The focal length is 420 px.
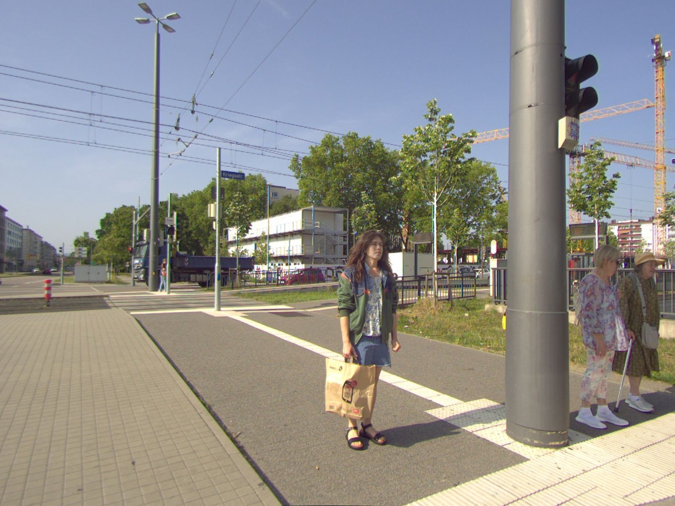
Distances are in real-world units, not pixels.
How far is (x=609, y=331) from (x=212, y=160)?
34.5ft

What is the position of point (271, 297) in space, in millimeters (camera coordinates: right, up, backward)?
(-2812, -1795, -17485)

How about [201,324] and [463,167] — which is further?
[463,167]

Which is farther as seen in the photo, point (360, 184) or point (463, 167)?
point (360, 184)

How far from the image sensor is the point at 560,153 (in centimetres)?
340

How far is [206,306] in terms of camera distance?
13.4 metres

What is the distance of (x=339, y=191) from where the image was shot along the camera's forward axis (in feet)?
201

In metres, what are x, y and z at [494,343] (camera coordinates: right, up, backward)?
(2.96, -1.64, -7.89)

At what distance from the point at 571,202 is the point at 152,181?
67.5 feet

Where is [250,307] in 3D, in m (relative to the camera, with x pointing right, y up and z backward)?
(-2.71, -1.63, -12.85)

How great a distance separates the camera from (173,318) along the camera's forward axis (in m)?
9.68

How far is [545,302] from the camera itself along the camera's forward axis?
3392mm

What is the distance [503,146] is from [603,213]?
55.0 ft

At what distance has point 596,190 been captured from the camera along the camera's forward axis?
59.3 ft

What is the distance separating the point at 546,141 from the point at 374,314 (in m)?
1.99

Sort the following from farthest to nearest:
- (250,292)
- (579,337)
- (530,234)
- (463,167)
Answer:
(250,292) > (463,167) > (579,337) > (530,234)

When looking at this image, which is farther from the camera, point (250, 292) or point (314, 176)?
point (314, 176)

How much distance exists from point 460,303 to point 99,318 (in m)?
9.57

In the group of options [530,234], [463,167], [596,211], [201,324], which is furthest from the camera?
[596,211]

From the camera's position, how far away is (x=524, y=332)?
341cm

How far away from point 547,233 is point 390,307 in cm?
141

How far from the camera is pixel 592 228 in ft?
58.7

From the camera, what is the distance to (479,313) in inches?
455
